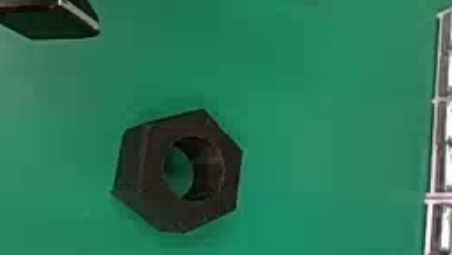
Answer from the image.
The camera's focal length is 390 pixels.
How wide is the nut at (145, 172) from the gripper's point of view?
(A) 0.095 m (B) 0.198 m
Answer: (A)
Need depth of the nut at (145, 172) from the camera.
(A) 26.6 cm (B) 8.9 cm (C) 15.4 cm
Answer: (A)
